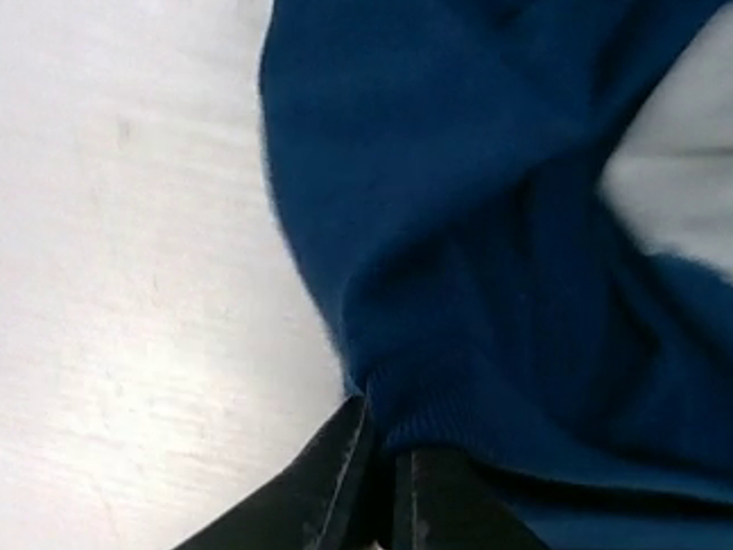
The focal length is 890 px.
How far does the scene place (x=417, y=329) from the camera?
0.16m

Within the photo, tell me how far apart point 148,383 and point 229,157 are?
66mm

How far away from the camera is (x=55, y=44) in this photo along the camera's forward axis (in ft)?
0.74

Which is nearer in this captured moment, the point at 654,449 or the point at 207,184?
the point at 654,449

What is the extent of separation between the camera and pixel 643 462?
0.20 metres

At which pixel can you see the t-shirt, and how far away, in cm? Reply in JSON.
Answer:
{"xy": [519, 168], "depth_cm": 18.4}

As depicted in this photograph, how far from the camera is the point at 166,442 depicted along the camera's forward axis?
247mm

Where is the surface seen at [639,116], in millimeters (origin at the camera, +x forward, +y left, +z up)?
(199, -62, 36)

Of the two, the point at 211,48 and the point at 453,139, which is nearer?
the point at 453,139

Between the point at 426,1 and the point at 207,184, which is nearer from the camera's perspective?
the point at 426,1

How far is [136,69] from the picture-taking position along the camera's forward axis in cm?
22.5

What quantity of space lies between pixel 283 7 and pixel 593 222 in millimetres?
86

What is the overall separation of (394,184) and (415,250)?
0.044 ft

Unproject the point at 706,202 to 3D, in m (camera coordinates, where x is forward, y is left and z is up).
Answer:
(0.198, -0.078, 0.016)

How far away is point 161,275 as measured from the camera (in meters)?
0.24

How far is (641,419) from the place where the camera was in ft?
0.68

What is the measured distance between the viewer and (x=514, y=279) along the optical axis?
0.20 m
